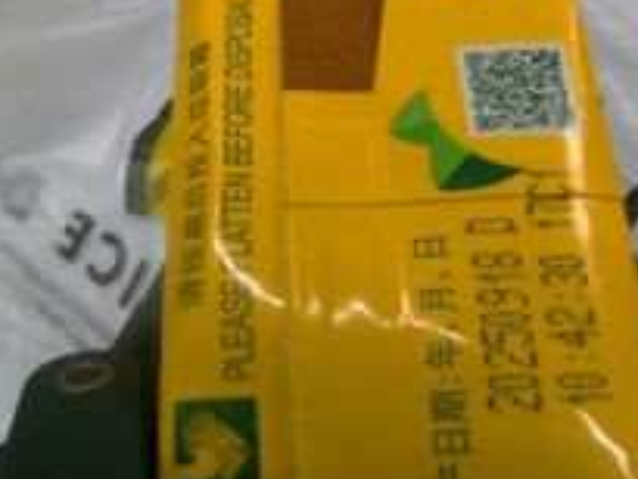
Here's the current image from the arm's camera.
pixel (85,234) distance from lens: 205 mm.
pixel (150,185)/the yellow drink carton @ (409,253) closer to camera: The yellow drink carton @ (409,253).
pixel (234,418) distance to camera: 67 mm.
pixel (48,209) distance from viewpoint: 207 mm.
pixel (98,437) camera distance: 65 mm.
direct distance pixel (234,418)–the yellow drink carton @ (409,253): 24 mm.
